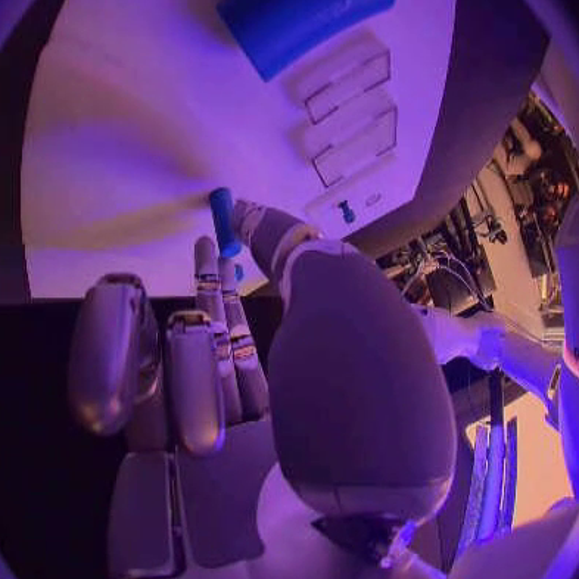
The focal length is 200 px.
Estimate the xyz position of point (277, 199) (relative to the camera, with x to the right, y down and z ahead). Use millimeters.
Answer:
(-11, -69, 183)

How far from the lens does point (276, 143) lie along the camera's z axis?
4.99 inches

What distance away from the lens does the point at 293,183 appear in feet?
0.565

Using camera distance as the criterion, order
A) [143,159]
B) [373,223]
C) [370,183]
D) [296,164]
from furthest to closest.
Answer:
[373,223] > [370,183] > [296,164] > [143,159]

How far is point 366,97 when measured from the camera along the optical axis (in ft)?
0.327

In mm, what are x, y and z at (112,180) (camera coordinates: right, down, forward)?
(-106, -56, 85)

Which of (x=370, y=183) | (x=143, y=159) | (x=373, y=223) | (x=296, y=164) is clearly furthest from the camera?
(x=373, y=223)

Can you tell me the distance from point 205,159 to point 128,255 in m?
0.109

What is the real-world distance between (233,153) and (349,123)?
79 millimetres

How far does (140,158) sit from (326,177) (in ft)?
0.434

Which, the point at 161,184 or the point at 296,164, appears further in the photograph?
the point at 296,164

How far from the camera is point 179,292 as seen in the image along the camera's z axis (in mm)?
277

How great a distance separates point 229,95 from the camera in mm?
84

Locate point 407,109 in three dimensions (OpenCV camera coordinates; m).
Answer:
(0.100, -0.121, 0.127)

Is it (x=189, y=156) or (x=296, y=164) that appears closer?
(x=189, y=156)

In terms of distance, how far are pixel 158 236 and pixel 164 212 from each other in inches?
1.08

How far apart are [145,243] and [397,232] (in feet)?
1.729

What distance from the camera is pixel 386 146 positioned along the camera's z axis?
5.34 inches

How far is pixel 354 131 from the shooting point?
11.8 centimetres

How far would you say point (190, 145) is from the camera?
9.9 cm

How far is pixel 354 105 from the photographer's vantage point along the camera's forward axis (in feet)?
0.339

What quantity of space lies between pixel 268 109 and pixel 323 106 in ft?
0.107
